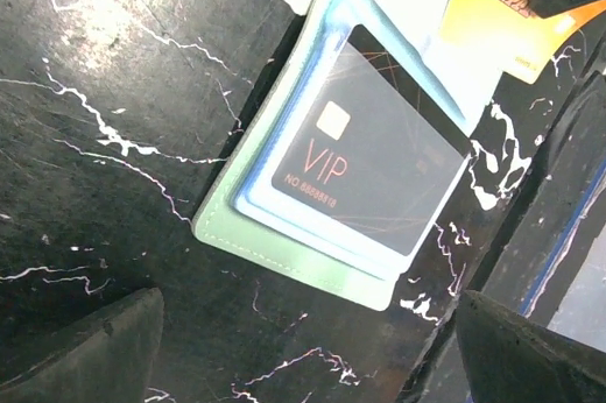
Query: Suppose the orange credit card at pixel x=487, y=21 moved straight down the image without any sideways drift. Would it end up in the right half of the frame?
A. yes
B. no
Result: A
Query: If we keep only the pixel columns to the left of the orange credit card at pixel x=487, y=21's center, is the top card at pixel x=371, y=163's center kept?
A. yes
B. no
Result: A
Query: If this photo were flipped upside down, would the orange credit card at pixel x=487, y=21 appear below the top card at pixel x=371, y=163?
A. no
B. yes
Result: B
